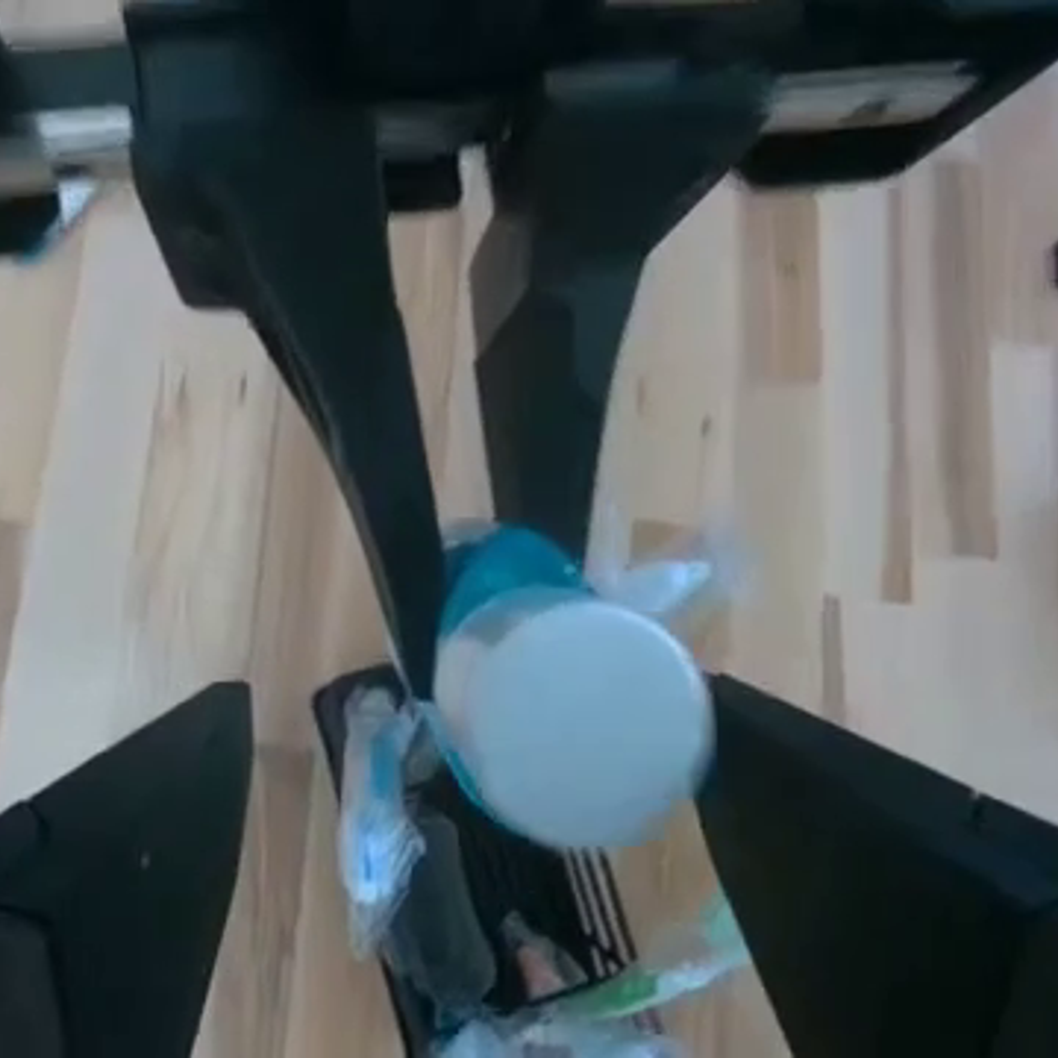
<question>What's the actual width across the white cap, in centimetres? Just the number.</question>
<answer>2.2</answer>
